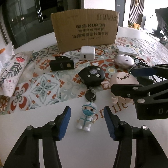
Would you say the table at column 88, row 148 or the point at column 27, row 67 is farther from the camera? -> I'd go with the point at column 27, row 67.
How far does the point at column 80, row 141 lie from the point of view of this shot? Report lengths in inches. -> The camera is 4.4 inches from the point at column 80, row 141.
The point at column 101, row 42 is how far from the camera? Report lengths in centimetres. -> The point at column 101, row 42 sits about 27.4 centimetres away.
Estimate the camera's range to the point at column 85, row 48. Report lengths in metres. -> Roughly 0.225 metres from the viewpoint.
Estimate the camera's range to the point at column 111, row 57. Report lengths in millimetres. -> The depth is 239 millimetres.
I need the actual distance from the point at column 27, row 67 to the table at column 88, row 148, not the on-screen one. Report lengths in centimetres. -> Close to 32.1 centimetres.
